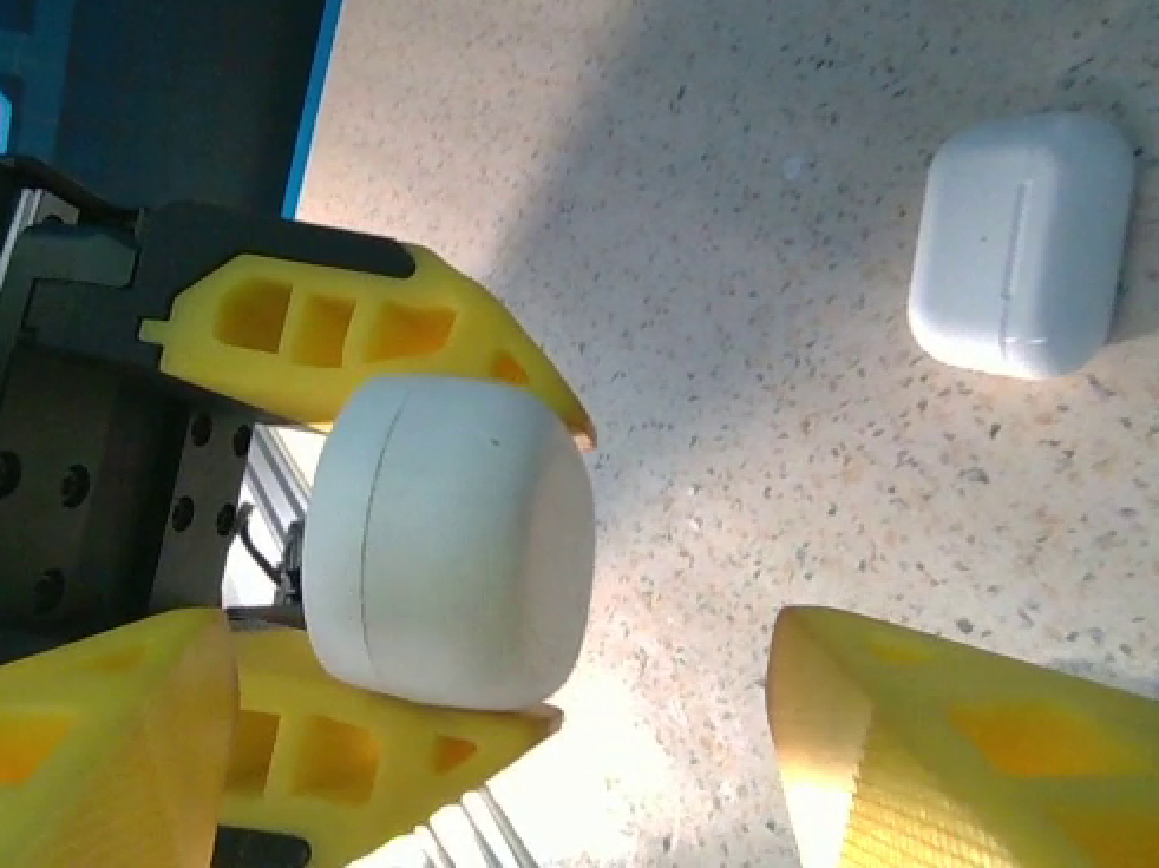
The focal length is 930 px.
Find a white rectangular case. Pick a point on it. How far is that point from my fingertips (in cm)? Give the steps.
Where the fingertips would meet: pixel (501, 654), depth ≈ 9.3 cm
White rectangular case: pixel (1023, 244), depth ≈ 19.9 cm
Forward = object depth − fingertip depth = 19.9 − 9.3 = 10.6 cm
Right of the fingertips ≈ 11.5 cm
Down from the fingertips ≈ -4.9 cm
Straight-line distance = √(forward² + right² + down²) = √(10.6² + 11.5² + (-4.9)²) = 16.4 cm
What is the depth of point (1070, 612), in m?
0.203
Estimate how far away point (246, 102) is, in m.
0.720
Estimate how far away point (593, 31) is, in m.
0.387
